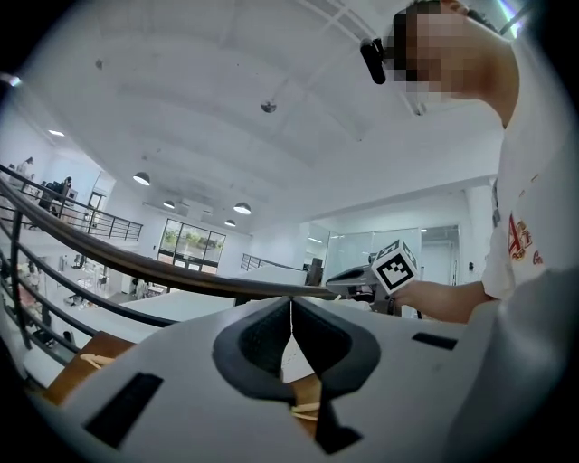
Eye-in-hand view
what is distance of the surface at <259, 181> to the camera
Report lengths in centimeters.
Maybe 435.6 cm.
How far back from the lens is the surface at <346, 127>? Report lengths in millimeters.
About 2034 mm.
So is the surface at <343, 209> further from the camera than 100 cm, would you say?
Yep.
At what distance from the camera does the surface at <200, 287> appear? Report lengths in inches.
I'd say 17.3 in.
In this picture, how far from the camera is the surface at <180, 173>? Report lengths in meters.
Estimated at 4.139 m.
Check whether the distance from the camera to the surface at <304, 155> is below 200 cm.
Nope.
